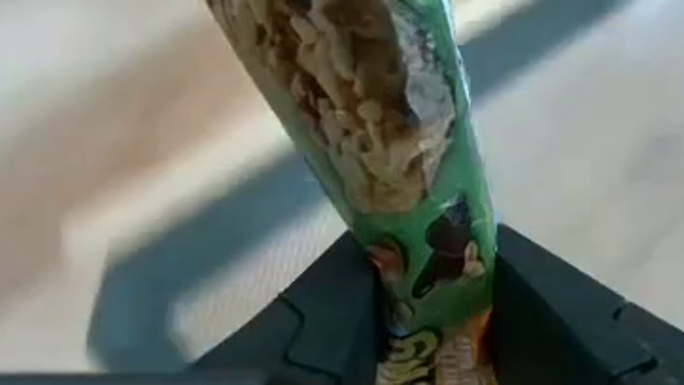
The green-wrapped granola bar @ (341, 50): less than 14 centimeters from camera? yes
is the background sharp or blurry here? the background is pretty blurry.
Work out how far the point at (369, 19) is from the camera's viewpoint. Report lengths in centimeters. 6.9 centimeters, roughly.
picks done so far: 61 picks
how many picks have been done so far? 61 picks have been done so far.
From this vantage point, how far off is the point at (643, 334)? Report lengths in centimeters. It's roughly 6.7 centimeters from the lens.
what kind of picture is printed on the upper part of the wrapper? a chunky, nutty-looking bar
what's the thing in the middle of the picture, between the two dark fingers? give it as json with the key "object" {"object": "wrapped snack bar"}
